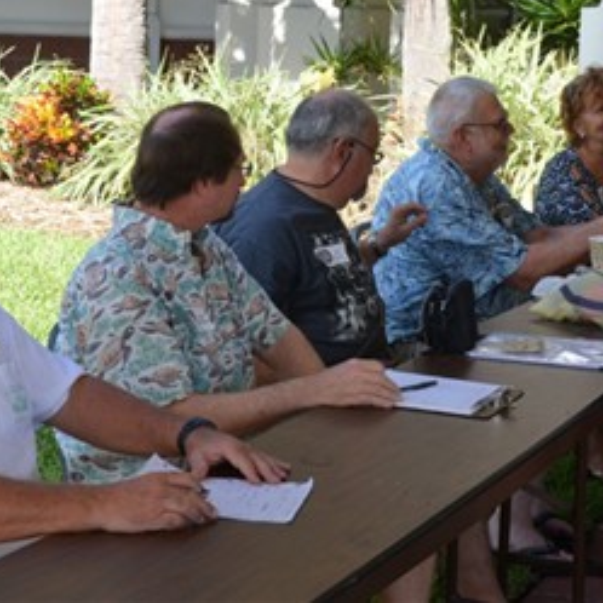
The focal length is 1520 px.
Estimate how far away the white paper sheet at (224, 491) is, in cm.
268.2
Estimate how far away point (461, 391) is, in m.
3.405
